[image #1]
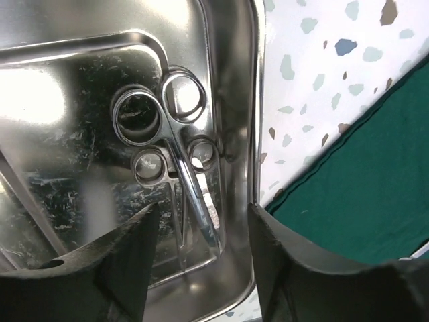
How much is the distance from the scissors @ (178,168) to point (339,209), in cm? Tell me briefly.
20.2 cm
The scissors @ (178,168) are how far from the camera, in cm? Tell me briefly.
Around 17.1 cm.
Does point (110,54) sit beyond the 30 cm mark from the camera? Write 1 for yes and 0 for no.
0
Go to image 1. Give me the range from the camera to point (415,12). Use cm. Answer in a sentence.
The depth is 18.7 cm.
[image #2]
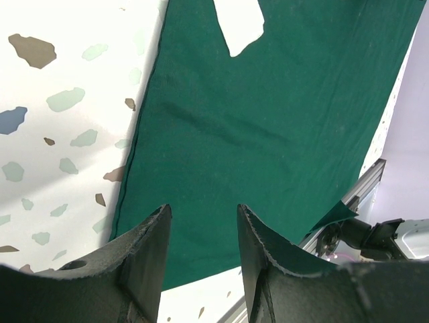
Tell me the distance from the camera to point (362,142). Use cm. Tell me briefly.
Around 56.4 cm.
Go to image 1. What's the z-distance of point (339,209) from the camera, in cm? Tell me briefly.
Close to 28.7 cm.
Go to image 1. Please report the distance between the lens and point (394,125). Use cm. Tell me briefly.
Estimated at 24.3 cm.
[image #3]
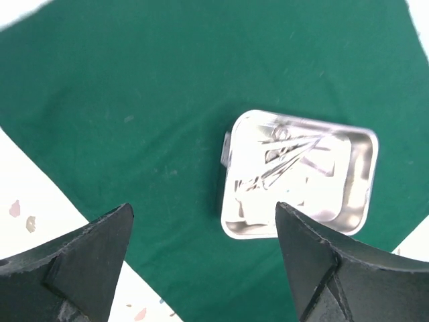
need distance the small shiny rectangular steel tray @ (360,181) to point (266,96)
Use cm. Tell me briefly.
About 20.5 cm apart.
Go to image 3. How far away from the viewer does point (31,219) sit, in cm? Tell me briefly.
About 28.6 cm.
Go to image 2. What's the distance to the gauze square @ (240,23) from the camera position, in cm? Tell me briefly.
Roughly 21.2 cm.
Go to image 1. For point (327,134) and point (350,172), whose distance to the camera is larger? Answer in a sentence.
Point (350,172) is more distant.
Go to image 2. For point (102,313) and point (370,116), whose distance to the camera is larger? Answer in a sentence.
The farther one is point (370,116).
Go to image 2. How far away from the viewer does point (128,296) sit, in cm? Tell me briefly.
Approximately 7.0 cm.
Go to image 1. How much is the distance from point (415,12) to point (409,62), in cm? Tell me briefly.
Approximately 4.0 cm.
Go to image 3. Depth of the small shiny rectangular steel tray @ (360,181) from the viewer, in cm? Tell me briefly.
Estimated at 41.0 cm.
